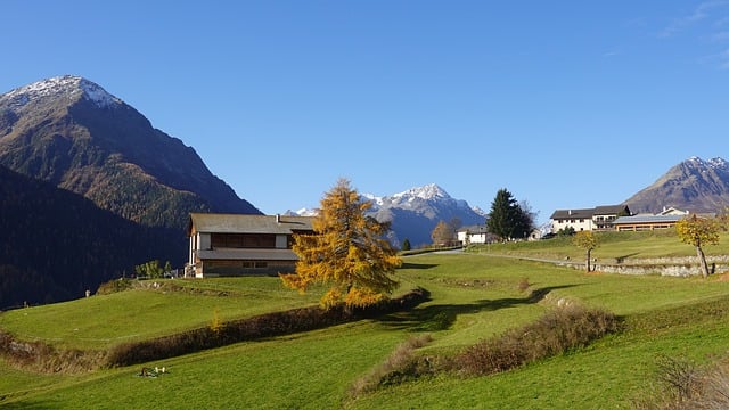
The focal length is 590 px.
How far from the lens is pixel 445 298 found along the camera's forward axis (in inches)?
2484

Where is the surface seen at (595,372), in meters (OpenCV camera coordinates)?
(9.34, 6.80, 24.08)

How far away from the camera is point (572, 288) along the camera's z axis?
186ft

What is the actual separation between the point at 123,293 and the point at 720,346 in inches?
2342

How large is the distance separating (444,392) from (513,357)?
4627mm

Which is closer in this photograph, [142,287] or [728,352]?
[728,352]

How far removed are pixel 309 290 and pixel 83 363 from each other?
25.2 m

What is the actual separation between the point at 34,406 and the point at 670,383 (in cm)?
3315

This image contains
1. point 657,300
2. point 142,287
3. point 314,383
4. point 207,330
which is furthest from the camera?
point 142,287

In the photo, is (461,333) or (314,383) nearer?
(314,383)

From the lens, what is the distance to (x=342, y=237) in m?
53.8

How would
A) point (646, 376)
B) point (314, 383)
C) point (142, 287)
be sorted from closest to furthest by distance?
point (646, 376), point (314, 383), point (142, 287)

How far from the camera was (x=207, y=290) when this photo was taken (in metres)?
63.2

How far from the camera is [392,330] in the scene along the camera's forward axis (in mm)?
48656

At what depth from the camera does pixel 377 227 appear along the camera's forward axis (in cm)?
5516

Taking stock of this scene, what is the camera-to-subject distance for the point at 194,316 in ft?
173

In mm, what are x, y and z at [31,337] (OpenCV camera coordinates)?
(-27667, 11020, 49375)

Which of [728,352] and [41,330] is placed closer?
[728,352]

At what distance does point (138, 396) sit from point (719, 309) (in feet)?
105

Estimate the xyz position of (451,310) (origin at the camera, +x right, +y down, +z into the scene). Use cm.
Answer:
(805, 974, 5494)

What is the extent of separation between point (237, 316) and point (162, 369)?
1100cm

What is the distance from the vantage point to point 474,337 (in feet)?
116

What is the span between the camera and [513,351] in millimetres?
29703
